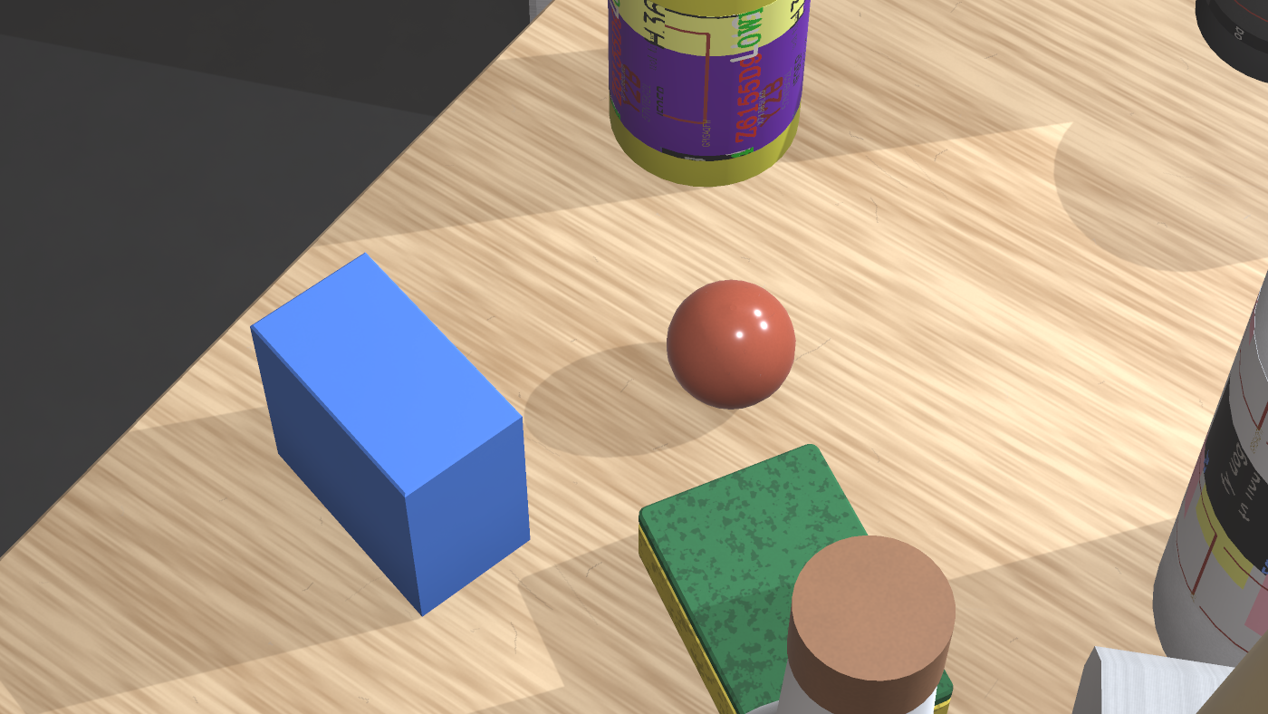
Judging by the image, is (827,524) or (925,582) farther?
(827,524)

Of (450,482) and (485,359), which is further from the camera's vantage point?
(485,359)

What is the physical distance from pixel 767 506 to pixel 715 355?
0.177ft

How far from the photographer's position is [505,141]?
35.41 inches

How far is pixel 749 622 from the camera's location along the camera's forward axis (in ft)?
2.498

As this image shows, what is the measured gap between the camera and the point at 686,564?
773 mm

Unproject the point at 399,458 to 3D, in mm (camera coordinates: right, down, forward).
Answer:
(-69, 30, 736)

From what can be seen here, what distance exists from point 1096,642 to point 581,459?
0.581 ft

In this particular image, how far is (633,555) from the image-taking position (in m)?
0.805

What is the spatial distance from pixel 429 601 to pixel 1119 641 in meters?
0.218

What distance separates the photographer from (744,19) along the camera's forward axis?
816 mm

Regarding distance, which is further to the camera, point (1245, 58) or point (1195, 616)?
point (1245, 58)

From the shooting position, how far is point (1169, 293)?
2.832 feet

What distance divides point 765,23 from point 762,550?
0.579 feet

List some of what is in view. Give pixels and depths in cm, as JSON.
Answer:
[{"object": "box", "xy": [394, 432], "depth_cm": 74.1}]

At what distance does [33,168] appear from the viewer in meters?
1.907

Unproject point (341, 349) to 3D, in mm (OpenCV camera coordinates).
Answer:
(-89, -2, 757)

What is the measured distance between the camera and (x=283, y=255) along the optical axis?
186.2 centimetres
